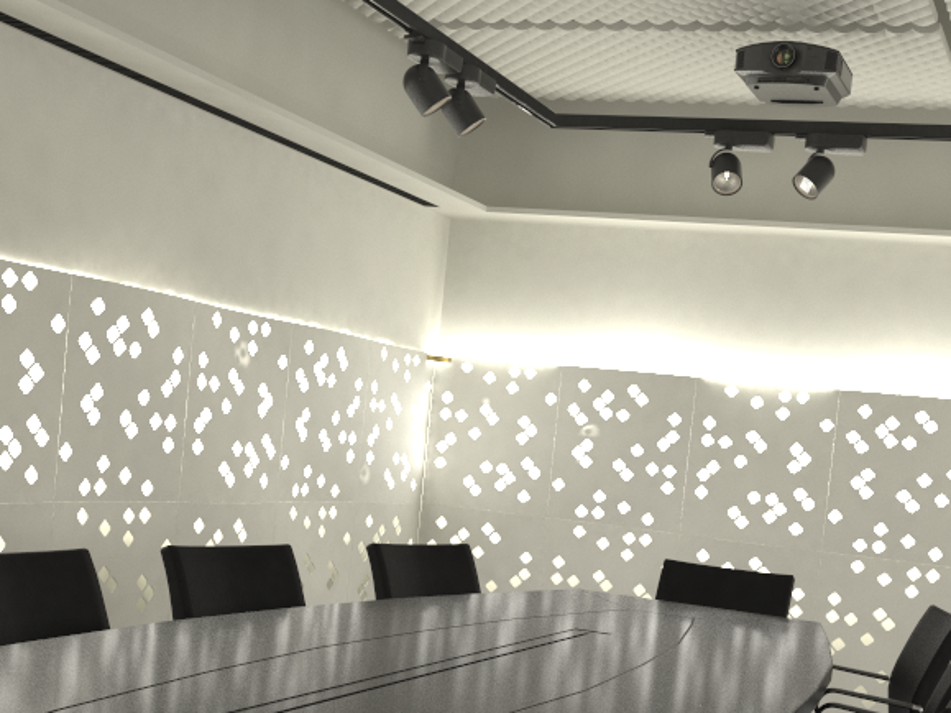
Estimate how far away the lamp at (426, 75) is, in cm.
377.0
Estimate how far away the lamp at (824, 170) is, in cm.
431.5
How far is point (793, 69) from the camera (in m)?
4.584
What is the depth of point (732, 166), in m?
4.333
